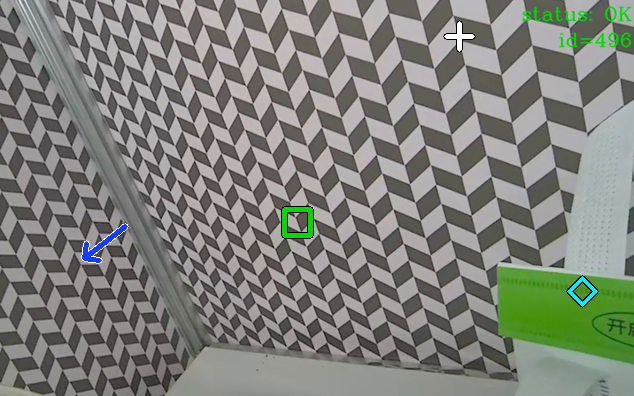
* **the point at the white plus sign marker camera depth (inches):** 18.0
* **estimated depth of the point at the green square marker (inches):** 24.4
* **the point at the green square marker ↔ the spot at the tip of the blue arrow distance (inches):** 12.7
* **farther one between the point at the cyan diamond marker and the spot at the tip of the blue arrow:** spot at the tip of the blue arrow
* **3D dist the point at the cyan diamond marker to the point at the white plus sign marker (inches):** 10.4
